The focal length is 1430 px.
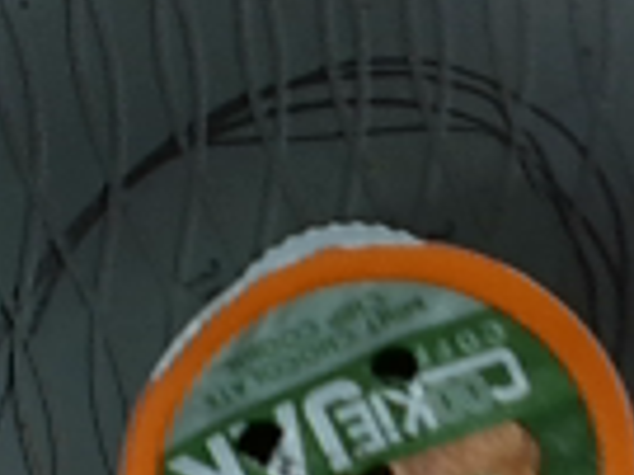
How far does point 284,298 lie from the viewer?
135 millimetres

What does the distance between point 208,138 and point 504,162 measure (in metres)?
0.036

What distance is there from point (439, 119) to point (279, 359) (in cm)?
5.0

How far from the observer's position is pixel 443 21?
0.173 meters

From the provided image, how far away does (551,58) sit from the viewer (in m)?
0.175

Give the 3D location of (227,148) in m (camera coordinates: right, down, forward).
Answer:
(-0.011, -0.011, 0.176)

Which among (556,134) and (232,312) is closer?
(232,312)

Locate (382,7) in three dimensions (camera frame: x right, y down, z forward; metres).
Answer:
(0.008, -0.027, 0.173)

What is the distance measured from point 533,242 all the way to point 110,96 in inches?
2.17

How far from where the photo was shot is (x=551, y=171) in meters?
0.178

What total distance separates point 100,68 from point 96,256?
23 mm

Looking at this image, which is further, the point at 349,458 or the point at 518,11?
the point at 518,11

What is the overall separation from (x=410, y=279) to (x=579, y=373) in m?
0.019

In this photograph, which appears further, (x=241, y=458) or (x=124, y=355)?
(x=124, y=355)

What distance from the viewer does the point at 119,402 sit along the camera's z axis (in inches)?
7.20

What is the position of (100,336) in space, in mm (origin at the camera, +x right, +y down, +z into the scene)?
(-27, 12, 181)

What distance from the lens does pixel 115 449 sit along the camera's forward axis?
0.184 meters

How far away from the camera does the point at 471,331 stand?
0.137 m

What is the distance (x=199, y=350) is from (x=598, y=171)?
0.065 metres

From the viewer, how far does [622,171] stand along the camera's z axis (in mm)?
179

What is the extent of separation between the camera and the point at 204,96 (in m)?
0.175
